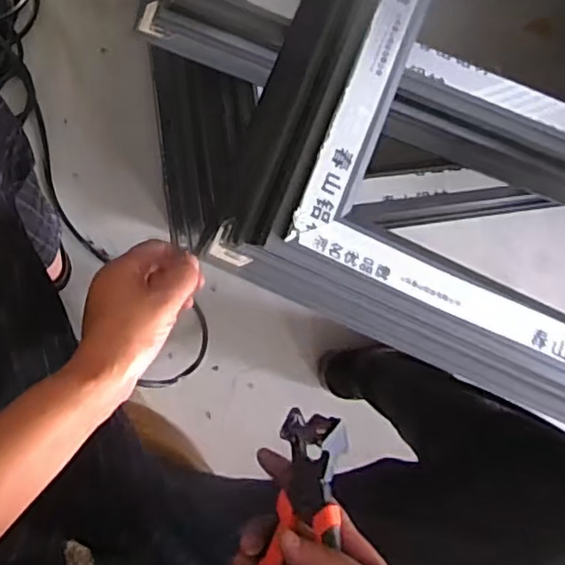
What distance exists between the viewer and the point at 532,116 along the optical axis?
575 millimetres

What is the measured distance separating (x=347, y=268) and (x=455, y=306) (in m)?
0.08

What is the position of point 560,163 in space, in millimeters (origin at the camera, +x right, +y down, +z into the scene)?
(252, -120, 631)

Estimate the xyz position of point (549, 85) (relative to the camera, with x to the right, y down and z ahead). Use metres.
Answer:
(0.487, -0.384, 1.224)

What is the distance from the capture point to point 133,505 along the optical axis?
0.47 meters

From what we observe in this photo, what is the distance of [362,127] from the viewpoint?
428mm

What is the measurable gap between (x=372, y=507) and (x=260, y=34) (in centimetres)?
40.7

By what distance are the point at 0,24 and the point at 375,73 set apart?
25.12 inches

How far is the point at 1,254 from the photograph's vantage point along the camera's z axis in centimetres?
41.9

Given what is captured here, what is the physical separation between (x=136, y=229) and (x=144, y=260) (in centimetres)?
47.1

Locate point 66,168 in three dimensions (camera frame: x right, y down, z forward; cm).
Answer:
(-33.0, -17.2, 85.7)

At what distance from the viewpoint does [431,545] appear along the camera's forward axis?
563mm

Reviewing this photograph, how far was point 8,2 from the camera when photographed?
2.564ft

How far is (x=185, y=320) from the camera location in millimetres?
951

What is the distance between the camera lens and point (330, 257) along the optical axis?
429 mm

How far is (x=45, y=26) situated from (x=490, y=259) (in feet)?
2.75

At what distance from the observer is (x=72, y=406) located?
14.74 inches

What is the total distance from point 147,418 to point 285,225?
12.92 inches
